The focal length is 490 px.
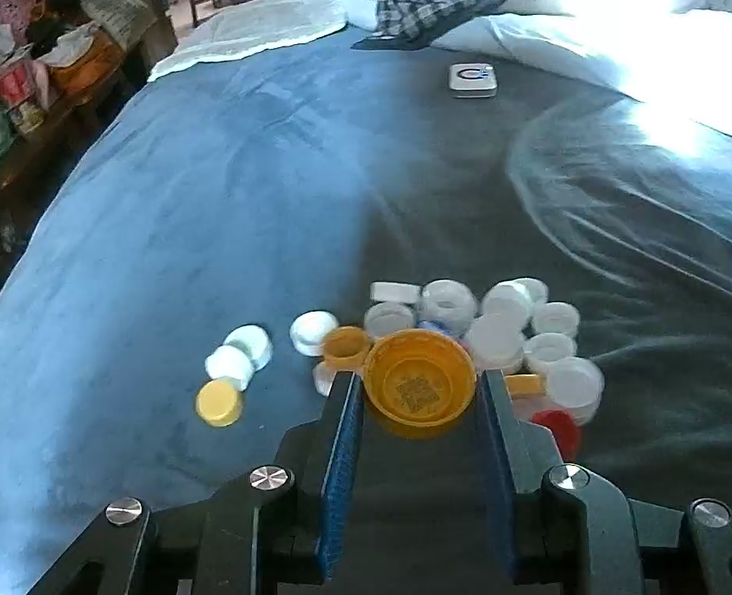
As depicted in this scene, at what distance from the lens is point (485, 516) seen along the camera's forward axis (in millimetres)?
219

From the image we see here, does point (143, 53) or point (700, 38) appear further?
point (143, 53)

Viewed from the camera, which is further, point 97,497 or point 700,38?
point 700,38

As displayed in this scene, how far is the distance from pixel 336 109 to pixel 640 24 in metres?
0.486

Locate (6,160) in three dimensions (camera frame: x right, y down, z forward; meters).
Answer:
(-0.977, -0.338, 0.993)

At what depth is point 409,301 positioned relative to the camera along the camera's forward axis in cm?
31.1

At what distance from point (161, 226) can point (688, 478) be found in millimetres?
477

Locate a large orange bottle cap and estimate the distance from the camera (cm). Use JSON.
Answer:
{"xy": [418, 381], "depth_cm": 12.1}

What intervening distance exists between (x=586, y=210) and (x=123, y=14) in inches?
71.78

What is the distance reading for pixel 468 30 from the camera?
66.1cm

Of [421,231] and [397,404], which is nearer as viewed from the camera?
[397,404]

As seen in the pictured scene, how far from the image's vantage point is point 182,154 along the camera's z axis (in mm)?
547

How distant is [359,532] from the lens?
0.224m

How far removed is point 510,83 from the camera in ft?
1.882

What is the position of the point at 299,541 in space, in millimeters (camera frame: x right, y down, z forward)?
(-12, 40, 72)

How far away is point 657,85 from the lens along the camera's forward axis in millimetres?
505

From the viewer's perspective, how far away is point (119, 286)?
39.2 cm

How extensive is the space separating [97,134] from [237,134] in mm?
1024
